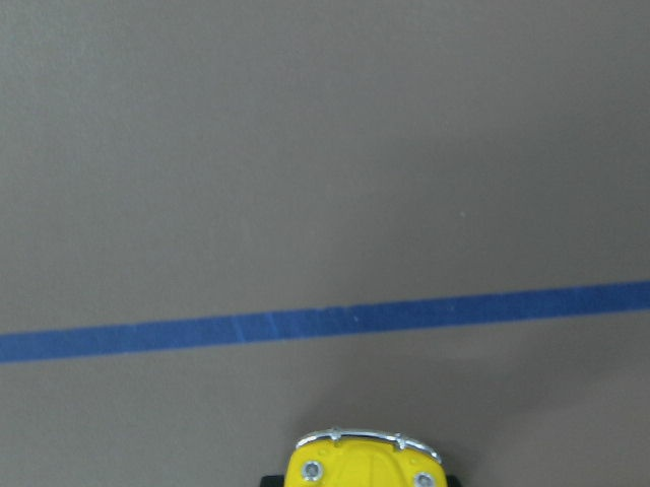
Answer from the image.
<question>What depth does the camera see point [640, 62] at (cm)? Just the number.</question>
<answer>16.8</answer>
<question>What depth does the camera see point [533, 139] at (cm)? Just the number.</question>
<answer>16.7</answer>
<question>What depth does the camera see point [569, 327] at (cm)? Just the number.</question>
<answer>16.4</answer>
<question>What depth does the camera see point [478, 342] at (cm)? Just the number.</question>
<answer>16.4</answer>
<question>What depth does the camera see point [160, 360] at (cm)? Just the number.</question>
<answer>16.4</answer>
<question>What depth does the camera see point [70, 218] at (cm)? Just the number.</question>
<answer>16.6</answer>
